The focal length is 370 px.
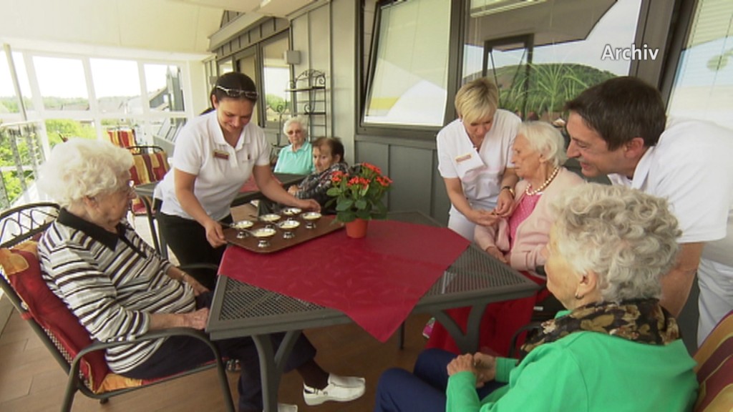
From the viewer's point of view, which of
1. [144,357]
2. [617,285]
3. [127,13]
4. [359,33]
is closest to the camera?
[617,285]

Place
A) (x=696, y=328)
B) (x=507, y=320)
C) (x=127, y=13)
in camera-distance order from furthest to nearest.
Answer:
(x=127, y=13)
(x=696, y=328)
(x=507, y=320)

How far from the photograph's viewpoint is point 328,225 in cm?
178

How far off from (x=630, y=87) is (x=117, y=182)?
175 centimetres

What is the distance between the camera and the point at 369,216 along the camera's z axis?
61.9 inches

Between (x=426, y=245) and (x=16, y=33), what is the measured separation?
29.9ft

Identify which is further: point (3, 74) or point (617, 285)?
point (3, 74)

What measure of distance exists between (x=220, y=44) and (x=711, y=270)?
29.3 feet

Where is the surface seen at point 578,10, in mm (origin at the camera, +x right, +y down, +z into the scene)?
(1307, -1209, 2287)

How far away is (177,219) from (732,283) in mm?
2390

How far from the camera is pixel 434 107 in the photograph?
3.44m

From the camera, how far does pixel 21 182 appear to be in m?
3.42

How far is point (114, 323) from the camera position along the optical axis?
1194mm

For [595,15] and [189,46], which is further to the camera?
[189,46]

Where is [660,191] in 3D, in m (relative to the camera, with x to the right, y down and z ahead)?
(0.87, -0.04, 1.10)

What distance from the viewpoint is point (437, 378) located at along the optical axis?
49.4 inches

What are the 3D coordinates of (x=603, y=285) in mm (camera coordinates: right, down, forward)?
(501, 167, 781)

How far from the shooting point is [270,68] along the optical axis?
647 centimetres

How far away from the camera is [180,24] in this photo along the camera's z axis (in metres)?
8.11

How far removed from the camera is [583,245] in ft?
2.62

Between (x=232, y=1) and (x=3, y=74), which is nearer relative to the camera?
(x=232, y=1)

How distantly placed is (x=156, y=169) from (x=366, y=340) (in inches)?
119

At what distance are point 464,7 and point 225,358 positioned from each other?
299 centimetres
